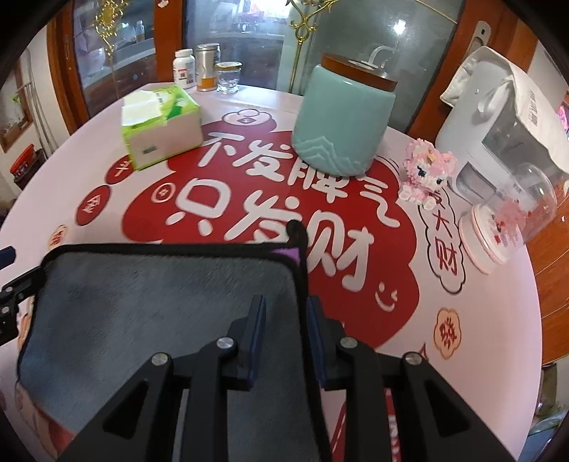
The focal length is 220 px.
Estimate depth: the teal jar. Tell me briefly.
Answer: 197 mm or so.
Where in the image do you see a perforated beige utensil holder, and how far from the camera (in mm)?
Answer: The camera can't see the perforated beige utensil holder from here.
